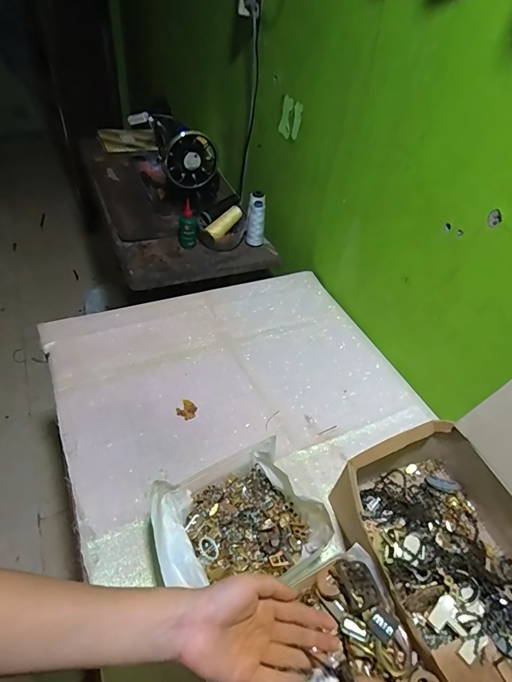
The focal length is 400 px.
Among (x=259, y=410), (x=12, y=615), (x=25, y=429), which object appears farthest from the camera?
(x=25, y=429)

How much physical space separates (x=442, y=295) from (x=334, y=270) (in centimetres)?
26.6

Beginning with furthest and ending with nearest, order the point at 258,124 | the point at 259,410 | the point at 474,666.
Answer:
the point at 258,124 → the point at 259,410 → the point at 474,666

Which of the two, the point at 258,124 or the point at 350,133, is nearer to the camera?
the point at 350,133

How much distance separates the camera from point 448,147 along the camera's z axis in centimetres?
57.9

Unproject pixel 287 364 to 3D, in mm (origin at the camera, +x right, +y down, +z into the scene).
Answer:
(60, 44, 767)

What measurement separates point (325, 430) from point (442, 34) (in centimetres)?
59.6

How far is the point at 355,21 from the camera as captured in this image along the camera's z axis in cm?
67.0

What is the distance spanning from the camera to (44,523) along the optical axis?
1183 mm

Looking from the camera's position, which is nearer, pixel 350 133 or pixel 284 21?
pixel 350 133

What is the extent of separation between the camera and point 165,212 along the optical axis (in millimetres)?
1045

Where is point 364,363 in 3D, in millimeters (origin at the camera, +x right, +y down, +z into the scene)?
(213, 44, 783)

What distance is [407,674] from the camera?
38.4cm

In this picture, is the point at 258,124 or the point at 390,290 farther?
the point at 258,124

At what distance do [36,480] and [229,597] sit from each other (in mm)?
1144

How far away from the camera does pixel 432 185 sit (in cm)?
61.7

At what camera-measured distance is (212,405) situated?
0.688 metres

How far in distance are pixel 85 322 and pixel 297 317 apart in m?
0.428

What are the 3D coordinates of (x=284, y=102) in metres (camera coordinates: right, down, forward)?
(0.064, -0.530, 0.889)

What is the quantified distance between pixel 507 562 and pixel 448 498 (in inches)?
3.94

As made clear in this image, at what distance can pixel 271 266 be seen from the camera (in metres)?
1.007

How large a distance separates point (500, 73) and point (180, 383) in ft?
2.086

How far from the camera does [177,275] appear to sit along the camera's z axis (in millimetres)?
934
